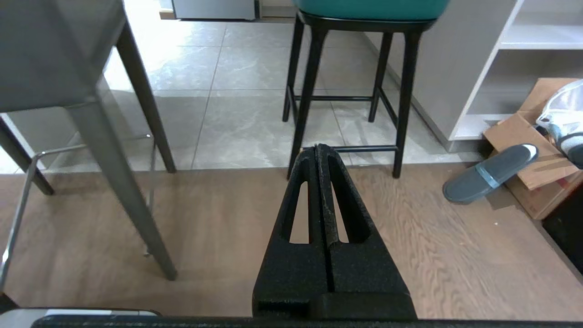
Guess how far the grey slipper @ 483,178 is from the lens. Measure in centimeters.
roughly 97.4cm
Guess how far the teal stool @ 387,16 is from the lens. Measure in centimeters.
roughly 70.5cm
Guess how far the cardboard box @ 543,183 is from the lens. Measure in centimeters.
roughly 87.4cm
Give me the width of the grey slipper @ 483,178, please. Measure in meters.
roughly 0.097m
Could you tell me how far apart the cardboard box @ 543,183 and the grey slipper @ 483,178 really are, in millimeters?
roughly 156mm
